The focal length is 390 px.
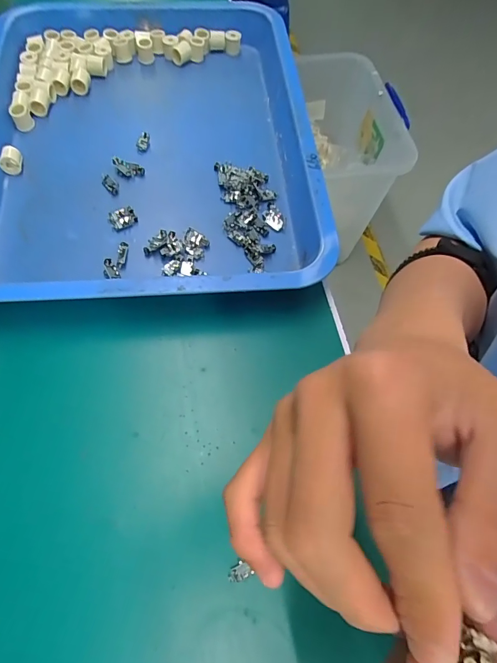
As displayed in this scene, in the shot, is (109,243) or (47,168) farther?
(47,168)

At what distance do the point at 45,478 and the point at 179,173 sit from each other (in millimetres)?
328

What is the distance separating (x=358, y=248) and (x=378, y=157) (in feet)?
1.024

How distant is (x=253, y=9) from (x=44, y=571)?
657mm

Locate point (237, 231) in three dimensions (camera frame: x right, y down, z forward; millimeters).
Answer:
(-12, -94, 394)

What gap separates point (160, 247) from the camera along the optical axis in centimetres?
37.3

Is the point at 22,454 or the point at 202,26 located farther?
the point at 202,26

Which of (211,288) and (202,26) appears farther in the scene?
(202,26)

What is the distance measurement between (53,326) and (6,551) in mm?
170

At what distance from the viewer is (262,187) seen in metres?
0.425

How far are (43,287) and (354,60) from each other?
1.262m

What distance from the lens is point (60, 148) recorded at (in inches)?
17.09

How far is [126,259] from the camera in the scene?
0.365 metres

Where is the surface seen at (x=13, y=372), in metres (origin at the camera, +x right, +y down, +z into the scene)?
(-0.190, 0.034, 0.299)

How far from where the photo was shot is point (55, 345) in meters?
0.310

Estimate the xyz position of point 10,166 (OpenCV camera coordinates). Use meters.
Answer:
(-0.246, -0.166, 0.409)

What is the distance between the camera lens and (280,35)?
52.8cm

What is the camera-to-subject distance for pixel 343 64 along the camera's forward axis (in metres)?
1.273

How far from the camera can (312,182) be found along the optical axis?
39.7cm

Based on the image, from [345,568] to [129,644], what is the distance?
0.658 feet

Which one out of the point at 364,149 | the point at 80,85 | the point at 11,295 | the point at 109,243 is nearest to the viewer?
the point at 11,295

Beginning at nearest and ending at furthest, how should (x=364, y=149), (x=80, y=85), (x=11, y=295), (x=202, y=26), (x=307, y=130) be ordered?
(x=11, y=295), (x=307, y=130), (x=80, y=85), (x=202, y=26), (x=364, y=149)

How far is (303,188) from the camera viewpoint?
1.336ft
